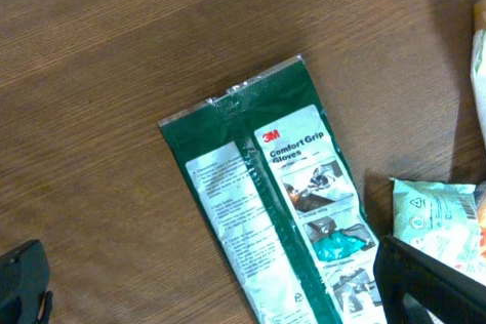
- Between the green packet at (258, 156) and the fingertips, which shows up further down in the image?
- the fingertips
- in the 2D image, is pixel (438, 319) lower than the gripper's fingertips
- yes
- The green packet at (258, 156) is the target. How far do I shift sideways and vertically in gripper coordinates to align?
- right 4.1 cm, then down 7.4 cm
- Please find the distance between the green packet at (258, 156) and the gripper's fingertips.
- 21.2 cm
